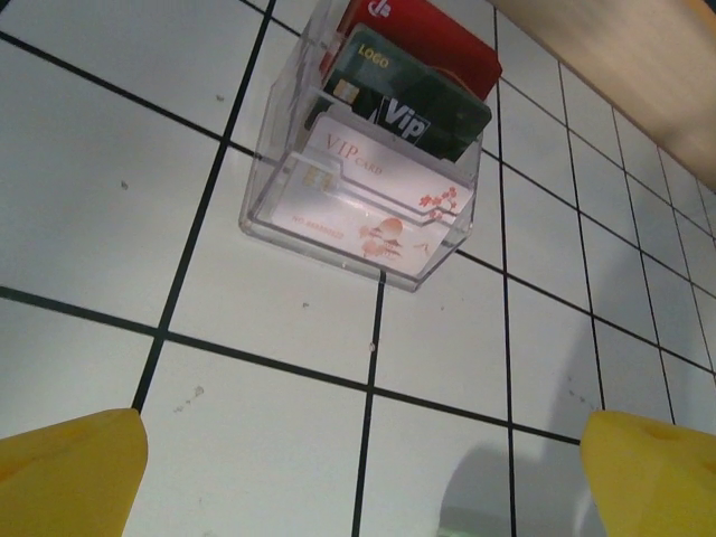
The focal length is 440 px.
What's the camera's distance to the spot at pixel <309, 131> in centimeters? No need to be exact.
The spot at pixel <309, 131> is at a depth of 19cm.

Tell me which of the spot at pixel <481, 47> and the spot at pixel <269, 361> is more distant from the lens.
Looking at the spot at pixel <481, 47> and the spot at pixel <269, 361>, the one further back is the spot at pixel <481, 47>.

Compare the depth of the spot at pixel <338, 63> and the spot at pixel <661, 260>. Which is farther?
Of the spot at pixel <338, 63> and the spot at pixel <661, 260>, the one farther from the camera is the spot at pixel <661, 260>.

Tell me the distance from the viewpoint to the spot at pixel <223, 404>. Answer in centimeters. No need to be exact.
The camera's distance to the spot at pixel <223, 404> comes out to 18cm.

